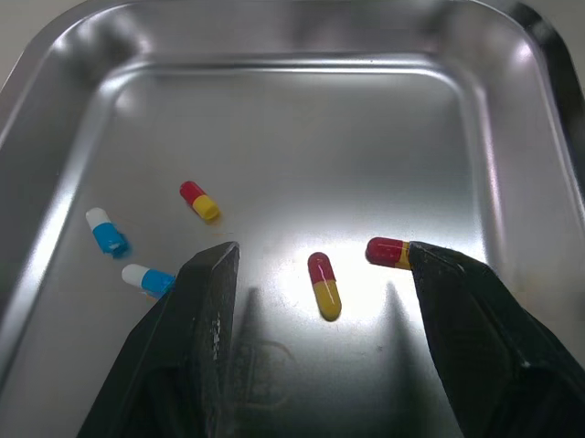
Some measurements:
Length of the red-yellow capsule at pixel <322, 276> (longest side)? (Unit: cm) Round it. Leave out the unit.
2

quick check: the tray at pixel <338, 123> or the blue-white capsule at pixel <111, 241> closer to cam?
blue-white capsule

